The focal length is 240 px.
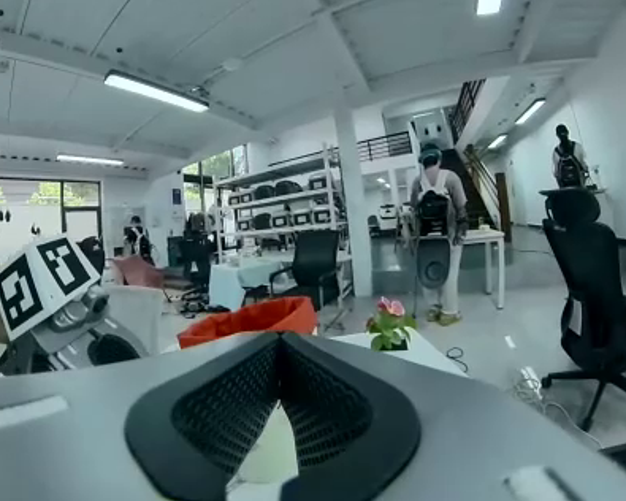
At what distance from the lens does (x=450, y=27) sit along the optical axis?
67.47 inches

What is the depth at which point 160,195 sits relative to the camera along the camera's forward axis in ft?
16.24

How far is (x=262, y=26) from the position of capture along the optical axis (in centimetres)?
158.2

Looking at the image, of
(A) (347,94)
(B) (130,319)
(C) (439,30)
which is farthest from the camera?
(A) (347,94)

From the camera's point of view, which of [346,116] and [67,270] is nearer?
[67,270]

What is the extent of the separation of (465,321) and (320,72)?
3209mm

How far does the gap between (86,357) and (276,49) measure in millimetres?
2840

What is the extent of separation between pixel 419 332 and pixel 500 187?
3.66 metres

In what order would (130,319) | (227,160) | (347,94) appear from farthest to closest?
(227,160)
(347,94)
(130,319)

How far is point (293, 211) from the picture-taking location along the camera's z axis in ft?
10.70

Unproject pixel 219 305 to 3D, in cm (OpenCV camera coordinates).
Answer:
(-108.5, 66.7, 268.7)

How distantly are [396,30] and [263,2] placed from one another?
4.556 ft

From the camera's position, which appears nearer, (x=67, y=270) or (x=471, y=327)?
(x=67, y=270)

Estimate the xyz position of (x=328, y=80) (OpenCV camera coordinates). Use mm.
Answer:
(260, -2223, 2687)

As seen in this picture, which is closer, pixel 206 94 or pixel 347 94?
pixel 206 94

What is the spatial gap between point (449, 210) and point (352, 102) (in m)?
2.07

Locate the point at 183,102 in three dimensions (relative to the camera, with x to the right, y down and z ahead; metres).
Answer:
(-1.399, -1.595, 2.058)

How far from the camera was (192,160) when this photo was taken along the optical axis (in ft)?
13.95

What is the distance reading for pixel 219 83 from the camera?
7.763 feet

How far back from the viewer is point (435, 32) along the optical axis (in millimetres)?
1808

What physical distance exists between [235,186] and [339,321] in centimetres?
273.9

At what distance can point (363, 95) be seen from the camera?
114.13 inches

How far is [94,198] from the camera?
406.5 cm
